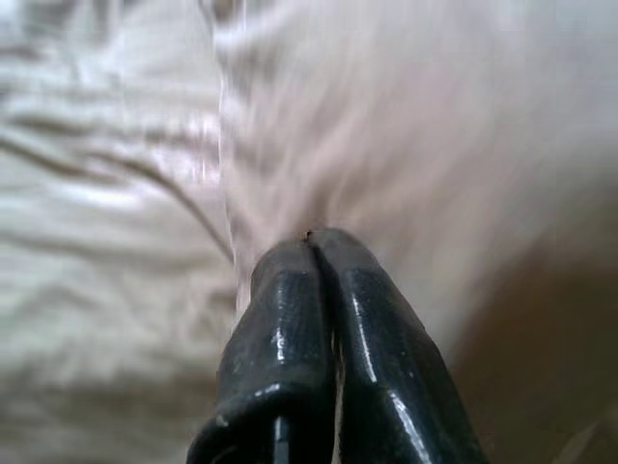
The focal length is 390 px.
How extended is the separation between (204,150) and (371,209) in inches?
6.34

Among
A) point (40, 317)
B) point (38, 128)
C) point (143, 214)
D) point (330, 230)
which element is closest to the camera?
point (330, 230)

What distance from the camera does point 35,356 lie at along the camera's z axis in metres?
0.181

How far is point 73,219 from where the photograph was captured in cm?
21.8

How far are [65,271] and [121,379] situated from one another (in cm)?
6.6

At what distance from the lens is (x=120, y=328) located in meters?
0.186

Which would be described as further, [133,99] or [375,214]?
[133,99]

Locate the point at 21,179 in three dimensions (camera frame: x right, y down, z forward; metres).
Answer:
(-0.174, -0.030, 0.236)

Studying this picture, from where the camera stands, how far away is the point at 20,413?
17.6cm

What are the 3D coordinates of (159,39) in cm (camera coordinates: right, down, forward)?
(-11.4, -14.7, 30.0)

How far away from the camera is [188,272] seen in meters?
0.199

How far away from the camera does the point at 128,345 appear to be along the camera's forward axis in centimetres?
18.3

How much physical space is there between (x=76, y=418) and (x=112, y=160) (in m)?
0.144

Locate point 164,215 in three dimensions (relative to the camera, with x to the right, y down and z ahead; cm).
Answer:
(-8.0, -0.7, 21.7)

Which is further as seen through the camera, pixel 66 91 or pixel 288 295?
pixel 66 91

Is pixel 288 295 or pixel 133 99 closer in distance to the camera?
pixel 288 295

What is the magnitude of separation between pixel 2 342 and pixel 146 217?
8.8 cm

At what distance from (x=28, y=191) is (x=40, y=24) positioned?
0.564ft

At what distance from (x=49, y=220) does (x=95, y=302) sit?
0.063 m

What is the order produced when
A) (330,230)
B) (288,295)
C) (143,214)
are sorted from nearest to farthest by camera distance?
(288,295), (330,230), (143,214)

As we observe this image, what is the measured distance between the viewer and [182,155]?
0.237 meters

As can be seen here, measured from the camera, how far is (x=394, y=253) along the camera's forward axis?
0.322ft

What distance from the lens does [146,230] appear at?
21.3 cm
